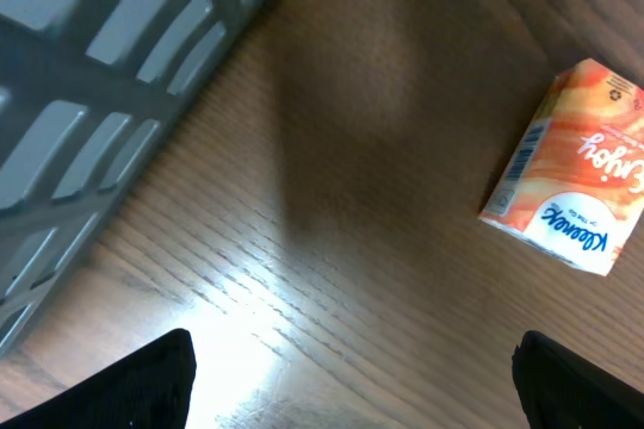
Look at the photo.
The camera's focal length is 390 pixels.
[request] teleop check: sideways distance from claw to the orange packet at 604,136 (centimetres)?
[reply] right: 10.2 centimetres
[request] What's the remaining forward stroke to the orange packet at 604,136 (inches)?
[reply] 3.2 inches
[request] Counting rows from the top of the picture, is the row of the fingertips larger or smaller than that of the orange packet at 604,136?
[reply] larger
